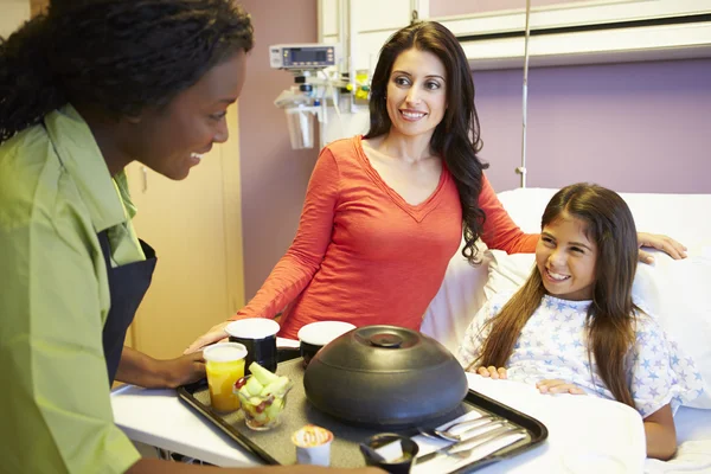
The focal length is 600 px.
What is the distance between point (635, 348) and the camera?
4.44 ft

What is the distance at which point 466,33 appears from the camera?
2.17 metres

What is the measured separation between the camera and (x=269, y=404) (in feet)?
2.86

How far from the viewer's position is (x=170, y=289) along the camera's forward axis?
318 cm

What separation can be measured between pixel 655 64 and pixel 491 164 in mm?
636

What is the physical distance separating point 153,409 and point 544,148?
1.67 meters

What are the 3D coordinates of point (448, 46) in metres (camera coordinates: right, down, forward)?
(0.25, -0.52, 1.63)

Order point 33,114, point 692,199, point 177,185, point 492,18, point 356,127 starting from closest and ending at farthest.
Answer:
1. point 33,114
2. point 692,199
3. point 492,18
4. point 356,127
5. point 177,185

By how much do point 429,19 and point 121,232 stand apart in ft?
5.92

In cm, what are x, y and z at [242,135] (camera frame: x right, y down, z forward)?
(-55, -49, 290)

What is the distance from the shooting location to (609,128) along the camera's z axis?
205 cm

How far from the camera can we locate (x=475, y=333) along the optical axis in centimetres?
156

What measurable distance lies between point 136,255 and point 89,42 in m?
0.28

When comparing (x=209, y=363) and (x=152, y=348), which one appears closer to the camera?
(x=209, y=363)

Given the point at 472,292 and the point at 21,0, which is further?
the point at 21,0

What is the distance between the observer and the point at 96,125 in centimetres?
81

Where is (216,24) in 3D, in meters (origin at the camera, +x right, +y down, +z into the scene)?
(-0.18, -0.28, 0.78)

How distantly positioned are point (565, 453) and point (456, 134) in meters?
1.07

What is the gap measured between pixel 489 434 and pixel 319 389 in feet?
0.85

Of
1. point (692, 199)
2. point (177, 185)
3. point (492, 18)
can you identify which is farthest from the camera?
point (177, 185)

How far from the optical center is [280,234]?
2893mm

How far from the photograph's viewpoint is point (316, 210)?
1.69m

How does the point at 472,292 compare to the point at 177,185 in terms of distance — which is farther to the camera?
the point at 177,185
